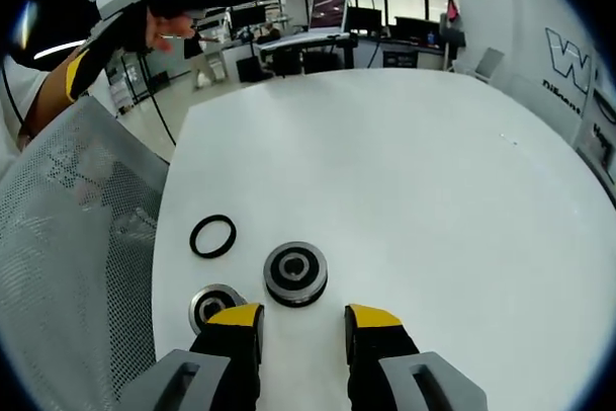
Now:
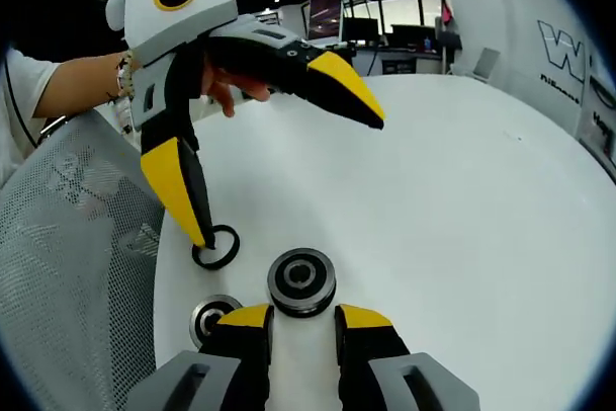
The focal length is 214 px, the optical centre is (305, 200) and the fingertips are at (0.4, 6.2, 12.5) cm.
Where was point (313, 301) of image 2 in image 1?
[306, 292]
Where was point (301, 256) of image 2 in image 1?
[296, 249]
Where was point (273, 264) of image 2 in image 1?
[269, 256]
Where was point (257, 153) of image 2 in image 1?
[252, 141]
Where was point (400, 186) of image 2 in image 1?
[393, 182]
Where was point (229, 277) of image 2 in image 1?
[226, 267]
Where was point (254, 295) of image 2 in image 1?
[250, 284]
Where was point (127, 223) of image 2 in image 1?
[121, 206]
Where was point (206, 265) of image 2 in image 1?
[204, 254]
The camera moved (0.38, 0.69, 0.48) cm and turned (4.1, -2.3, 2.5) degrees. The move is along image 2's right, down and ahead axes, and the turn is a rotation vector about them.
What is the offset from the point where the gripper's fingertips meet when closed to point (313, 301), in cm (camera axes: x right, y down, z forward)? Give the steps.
Same point in image 1: (306, 292)
Lens distortion: too large to triangulate
Estimated depth ≈ 11.1 cm
Right of the camera ≈ 0.4 cm
Down from the camera ≈ 5.7 cm
From the fingertips = (right, down, depth) − fingertips = (0.4, 5.7, 11.1) − (0.4, 6.2, 12.5) = (0.0, -0.5, -1.4) cm
Would the fingertips close on that exact spot? yes
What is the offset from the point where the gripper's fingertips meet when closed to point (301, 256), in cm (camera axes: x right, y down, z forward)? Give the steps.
Same point in image 1: (296, 249)
Lens distortion: too large to triangulate
Estimated depth ≈ 13.2 cm
Right of the camera = (x − centre x) × depth / focal length = (301 − 305) × 13.2 / 214 = -0.2 cm
Down from the camera = (y − centre y) × depth / focal length = (256 − 200) × 13.2 / 214 = 3.5 cm
From the fingertips = (right, down, depth) − fingertips = (-0.2, 3.5, 13.2) − (0.4, 6.2, 12.5) = (-0.6, -2.7, 0.7) cm
Would the fingertips close on that exact spot? no
